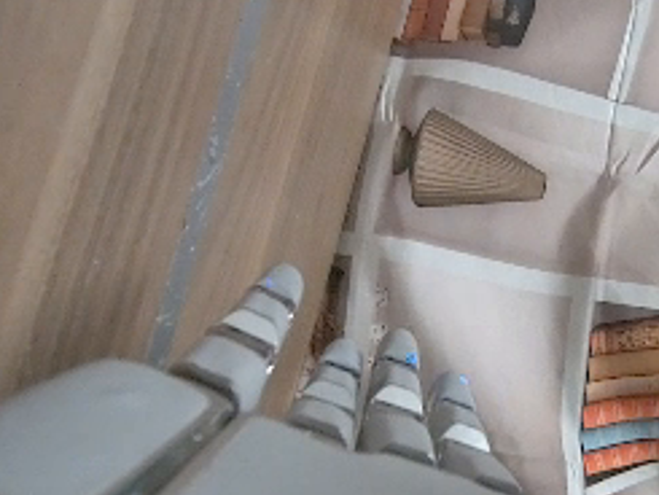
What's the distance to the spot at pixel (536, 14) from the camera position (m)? approx. 0.514 m
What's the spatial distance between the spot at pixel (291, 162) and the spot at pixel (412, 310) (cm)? approx. 18.7 cm
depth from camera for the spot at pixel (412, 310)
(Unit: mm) approx. 494 mm
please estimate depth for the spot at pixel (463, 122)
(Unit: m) approx. 0.513 m
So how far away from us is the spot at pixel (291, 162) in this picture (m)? approx. 0.358 m
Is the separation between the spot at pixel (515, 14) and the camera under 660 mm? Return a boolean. true
